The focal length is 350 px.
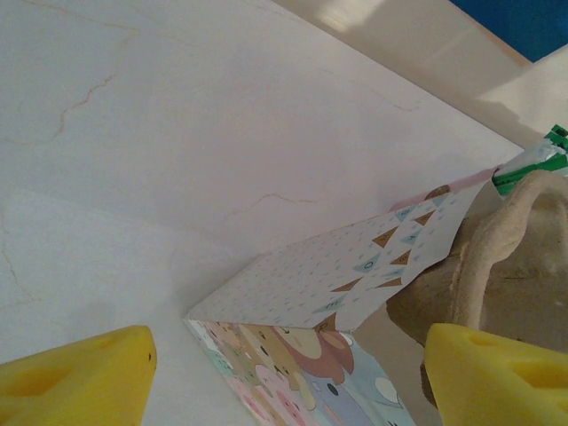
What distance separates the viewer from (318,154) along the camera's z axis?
0.468 m

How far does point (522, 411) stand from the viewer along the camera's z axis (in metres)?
0.057

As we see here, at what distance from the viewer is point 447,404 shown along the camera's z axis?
0.082m

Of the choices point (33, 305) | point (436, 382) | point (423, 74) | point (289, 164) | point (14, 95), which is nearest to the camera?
point (436, 382)

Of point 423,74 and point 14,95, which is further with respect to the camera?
point 423,74

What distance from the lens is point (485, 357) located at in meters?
0.070

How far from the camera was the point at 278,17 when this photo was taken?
1.626 ft

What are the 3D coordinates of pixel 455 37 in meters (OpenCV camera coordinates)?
(0.265, -0.270, 0.533)

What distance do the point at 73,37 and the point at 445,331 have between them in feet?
1.408

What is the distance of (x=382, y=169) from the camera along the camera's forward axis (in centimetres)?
51.9

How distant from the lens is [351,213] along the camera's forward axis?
470mm

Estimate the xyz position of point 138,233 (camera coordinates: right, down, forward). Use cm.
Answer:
(-14.2, 2.1, 34.0)

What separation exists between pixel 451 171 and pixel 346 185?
9.23 inches

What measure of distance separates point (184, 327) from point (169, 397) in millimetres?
61

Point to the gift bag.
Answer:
[328,319]

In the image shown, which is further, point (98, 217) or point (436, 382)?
point (98, 217)

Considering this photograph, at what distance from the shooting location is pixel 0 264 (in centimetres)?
28.4

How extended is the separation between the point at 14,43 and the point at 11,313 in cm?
25.1
